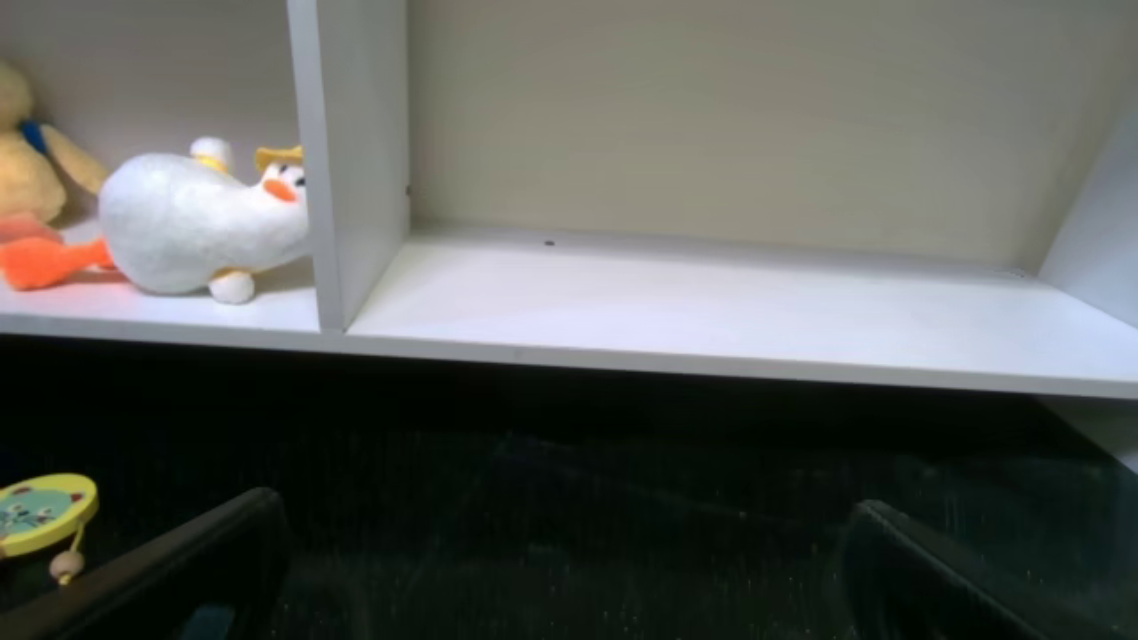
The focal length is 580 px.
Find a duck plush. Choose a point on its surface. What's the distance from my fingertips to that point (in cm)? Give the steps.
Where the fingertips would meet: pixel (567, 504), depth ≈ 9.9 cm
Duck plush: pixel (203, 230), depth ≈ 30.5 cm
Ahead = object depth - fingertip depth = 30.5 - 9.9 = 20.6 cm
Right of the fingertips ≈ -19.1 cm
Down from the fingertips ≈ -8.1 cm
Total distance = √(ahead² + right² + down²) = √(20.6² + (-19.1)² + (-8.1)²) = 29.2 cm
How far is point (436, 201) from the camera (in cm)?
47.3
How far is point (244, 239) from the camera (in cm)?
31.1
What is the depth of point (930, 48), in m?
0.422
